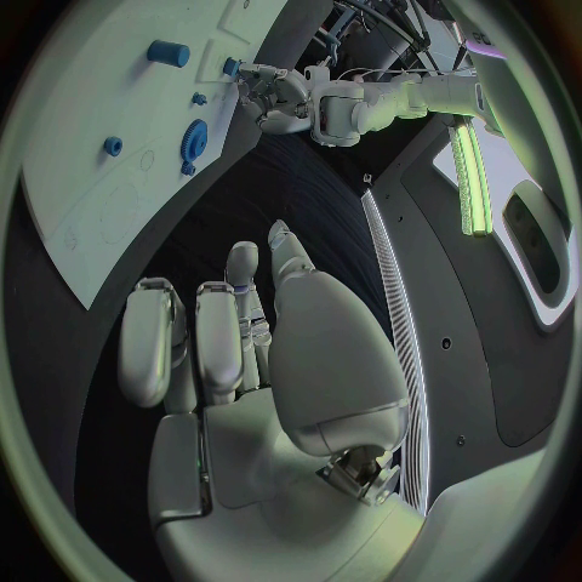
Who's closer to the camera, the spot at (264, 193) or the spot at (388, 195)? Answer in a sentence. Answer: Looking at the spot at (264, 193) and the spot at (388, 195), the camera sits closer to the spot at (264, 193).
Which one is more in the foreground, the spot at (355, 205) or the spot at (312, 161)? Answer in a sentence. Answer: The spot at (355, 205) and the spot at (312, 161) differ in depth, and the closer of them is the spot at (312, 161).
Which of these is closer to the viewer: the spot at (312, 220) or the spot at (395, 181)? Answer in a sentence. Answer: Of the spot at (312, 220) and the spot at (395, 181), the shallower in depth is the spot at (312, 220).
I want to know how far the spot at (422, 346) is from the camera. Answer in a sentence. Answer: The spot at (422, 346) has a depth from the camera of 1.04 m.
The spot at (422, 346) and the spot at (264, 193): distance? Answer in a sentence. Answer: Going straight from the spot at (422, 346) to the spot at (264, 193) covers 1.54 m.
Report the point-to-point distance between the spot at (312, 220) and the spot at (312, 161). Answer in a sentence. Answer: Taking depth into account, the spot at (312, 220) and the spot at (312, 161) are 1.25 m apart.
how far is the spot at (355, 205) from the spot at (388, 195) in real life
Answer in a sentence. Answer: The distance of the spot at (388, 195) from the spot at (355, 205) is about 0.57 m.
